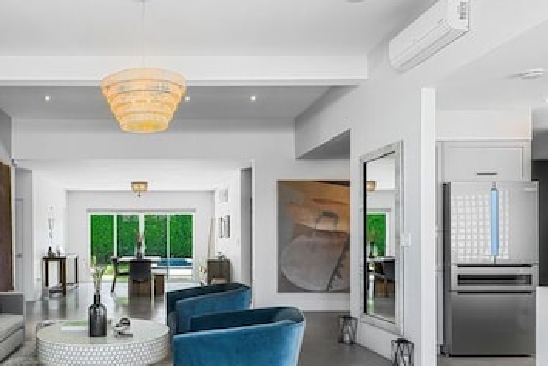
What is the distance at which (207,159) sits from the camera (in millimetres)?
8801

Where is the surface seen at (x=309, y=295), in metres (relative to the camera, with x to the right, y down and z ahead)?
(0.58, 1.95, 8.83)

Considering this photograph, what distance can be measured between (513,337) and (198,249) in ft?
34.6

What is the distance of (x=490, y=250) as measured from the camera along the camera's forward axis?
19.2ft

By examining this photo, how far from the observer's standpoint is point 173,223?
1530cm

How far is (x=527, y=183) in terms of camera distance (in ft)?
19.6

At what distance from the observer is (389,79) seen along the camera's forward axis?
549 cm

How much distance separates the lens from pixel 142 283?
1085 centimetres

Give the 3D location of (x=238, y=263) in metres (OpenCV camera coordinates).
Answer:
(-0.76, 1.66, 10.40)

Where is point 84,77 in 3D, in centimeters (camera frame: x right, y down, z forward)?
(-207, -114, 539)

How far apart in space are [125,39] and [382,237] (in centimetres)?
346

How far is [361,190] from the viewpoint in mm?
6255

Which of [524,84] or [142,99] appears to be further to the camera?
[524,84]

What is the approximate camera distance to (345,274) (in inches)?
354

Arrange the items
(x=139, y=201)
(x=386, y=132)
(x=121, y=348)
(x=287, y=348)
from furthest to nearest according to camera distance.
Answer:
1. (x=139, y=201)
2. (x=386, y=132)
3. (x=121, y=348)
4. (x=287, y=348)

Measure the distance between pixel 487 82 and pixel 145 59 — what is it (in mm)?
3289

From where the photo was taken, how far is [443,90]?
5.03 metres

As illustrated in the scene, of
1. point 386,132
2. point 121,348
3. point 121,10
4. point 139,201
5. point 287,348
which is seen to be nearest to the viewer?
point 287,348

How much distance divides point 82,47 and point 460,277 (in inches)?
184

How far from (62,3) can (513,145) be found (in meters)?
4.84

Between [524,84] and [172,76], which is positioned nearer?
[172,76]

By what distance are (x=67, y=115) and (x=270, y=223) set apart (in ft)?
12.5

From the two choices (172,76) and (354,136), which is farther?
(354,136)
